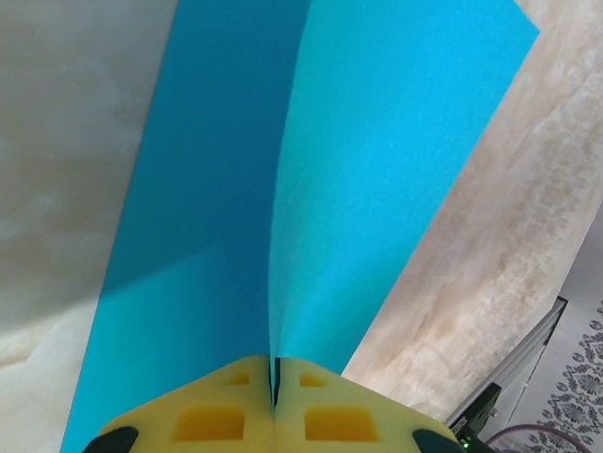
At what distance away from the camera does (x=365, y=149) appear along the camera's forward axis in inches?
5.60

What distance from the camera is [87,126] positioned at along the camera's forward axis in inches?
3.11

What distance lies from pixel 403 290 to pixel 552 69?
0.14 m

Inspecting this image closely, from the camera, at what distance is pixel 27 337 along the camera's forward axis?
8.8 centimetres

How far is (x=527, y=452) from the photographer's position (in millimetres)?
731

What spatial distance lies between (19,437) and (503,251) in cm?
29.6

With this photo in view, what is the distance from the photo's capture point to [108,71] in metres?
0.08

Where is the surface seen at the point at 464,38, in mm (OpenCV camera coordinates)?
(57, -66, 158)

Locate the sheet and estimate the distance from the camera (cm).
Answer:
(369, 148), 14.4 cm

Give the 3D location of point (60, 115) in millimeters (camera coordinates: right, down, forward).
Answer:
(-43, -20, 75)

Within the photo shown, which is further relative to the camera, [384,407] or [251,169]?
[251,169]

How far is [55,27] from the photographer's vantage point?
6.9 centimetres

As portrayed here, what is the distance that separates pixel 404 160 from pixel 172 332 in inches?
3.98

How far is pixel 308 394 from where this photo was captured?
74 mm

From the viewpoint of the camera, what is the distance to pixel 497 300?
36.0 cm

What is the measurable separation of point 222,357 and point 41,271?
0.206 feet

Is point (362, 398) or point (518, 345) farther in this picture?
point (518, 345)

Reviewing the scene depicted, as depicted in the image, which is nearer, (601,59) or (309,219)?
(309,219)
